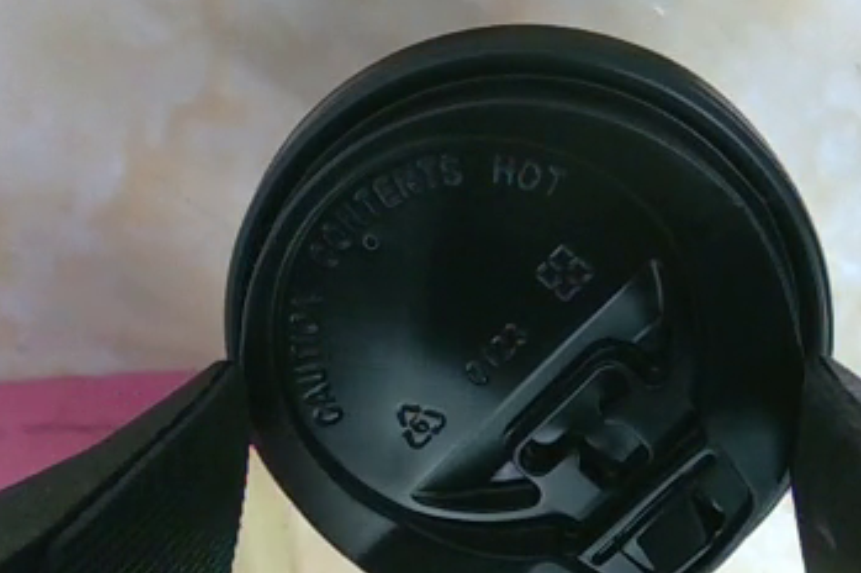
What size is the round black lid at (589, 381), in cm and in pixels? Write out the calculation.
True span ≈ 8.6 cm
Edges: (317, 109), (744, 537)
Span in pixels = sqrt((744 - 317)^2 + (537 - 109)^2) = 605 px
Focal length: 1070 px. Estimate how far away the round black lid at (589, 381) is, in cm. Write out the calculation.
Distance from the camera = focal length * true span / span in pixels = 1070 * 8.6 / 605 = 15.2 cm
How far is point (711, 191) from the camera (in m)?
0.141
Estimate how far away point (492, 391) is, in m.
0.151
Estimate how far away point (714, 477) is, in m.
0.151
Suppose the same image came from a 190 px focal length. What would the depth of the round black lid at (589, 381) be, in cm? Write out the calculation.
Distance from the camera = focal length * true span / span in pixels = 190 * 8.6 / 605 = 2.7 cm
